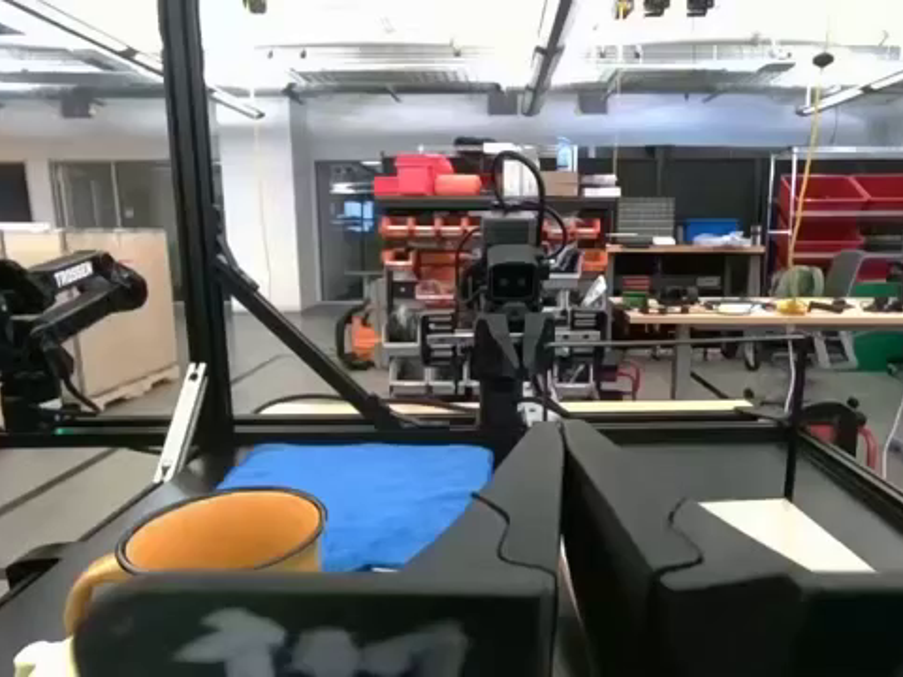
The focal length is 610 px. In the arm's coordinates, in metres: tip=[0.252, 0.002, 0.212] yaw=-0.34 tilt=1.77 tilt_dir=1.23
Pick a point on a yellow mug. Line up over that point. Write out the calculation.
Yellow mug: pixel (237, 529)
Where the gripper would land: below the image
Gap right in the image ~ -0.177 m
Gap up in the image ~ 0.258 m
Image right, in the arm's axes = (cos(yaw), sin(yaw)) = (cos(-0.34), sin(-0.34)) = (0.943, -0.333)
Image up, in the arm's axes = (-sin(yaw), cos(yaw)) = (0.333, 0.943)
Move = gap right * image right + gap up * image up = -0.177 * (0.943, -0.333) + 0.258 * (0.333, 0.943) = (-0.081, 0.302) m
Target = tip + move = (0.252, 0.002) + (-0.081, 0.302) = (0.171, 0.304) m
Length of the move = sqrt((-0.081)**2 + 0.302**2) = 0.313 m
Already lined up (within 0.02 m)? 0.313 >= 0.02, so no
